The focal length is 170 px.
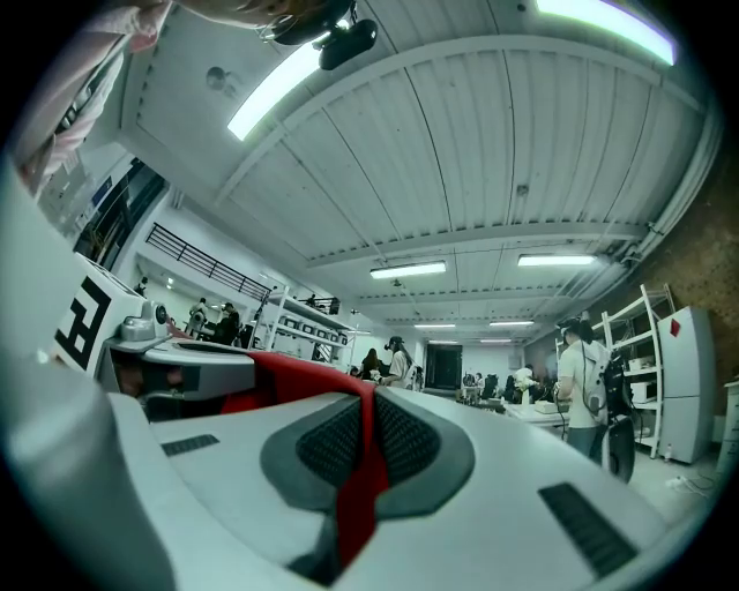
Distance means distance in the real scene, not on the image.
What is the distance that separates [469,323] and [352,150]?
5159mm

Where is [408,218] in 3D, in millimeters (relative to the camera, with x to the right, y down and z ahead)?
(481, -1004, 2182)

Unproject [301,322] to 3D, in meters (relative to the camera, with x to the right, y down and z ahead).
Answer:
(-1.221, 0.501, 2.880)

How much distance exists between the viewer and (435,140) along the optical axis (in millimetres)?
1220

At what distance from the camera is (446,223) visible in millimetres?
2123

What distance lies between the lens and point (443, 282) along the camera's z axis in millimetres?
3526

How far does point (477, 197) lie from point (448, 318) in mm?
4060

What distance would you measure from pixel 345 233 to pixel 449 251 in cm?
168.0

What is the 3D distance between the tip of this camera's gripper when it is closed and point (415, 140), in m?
1.91

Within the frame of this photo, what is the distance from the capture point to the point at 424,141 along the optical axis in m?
1.26

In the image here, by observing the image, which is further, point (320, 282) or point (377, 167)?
point (320, 282)

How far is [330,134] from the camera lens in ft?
4.26

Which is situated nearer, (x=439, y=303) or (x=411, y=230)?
(x=411, y=230)

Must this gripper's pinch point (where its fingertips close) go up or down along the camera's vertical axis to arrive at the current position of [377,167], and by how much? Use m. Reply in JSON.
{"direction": "up", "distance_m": 1.388}

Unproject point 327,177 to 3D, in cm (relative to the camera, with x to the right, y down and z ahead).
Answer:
(-51.9, -135.8, 176.2)

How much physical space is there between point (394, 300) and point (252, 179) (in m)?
3.86

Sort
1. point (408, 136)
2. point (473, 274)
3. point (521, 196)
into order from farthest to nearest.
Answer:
1. point (473, 274)
2. point (521, 196)
3. point (408, 136)

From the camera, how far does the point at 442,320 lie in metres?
5.12

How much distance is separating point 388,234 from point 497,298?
2.85m

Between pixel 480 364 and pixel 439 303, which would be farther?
pixel 480 364

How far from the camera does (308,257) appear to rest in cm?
345.4

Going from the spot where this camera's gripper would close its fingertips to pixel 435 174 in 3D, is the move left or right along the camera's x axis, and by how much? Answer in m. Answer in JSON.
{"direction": "right", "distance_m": 0.674}

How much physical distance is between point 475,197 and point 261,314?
342.9 cm

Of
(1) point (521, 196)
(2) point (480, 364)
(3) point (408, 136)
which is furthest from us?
(2) point (480, 364)

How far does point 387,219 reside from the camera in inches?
89.19

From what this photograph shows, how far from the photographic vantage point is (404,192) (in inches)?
71.92

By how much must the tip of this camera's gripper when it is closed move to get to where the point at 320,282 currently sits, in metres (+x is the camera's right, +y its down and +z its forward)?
(-1.248, -0.338, 4.005)
